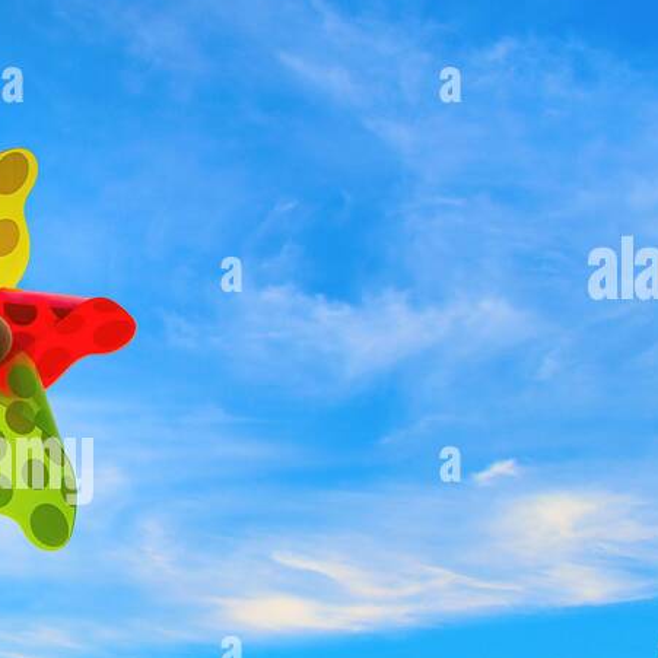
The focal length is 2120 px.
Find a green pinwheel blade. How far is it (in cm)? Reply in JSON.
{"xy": [15, 461], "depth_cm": 96.6}
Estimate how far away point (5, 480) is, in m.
0.968
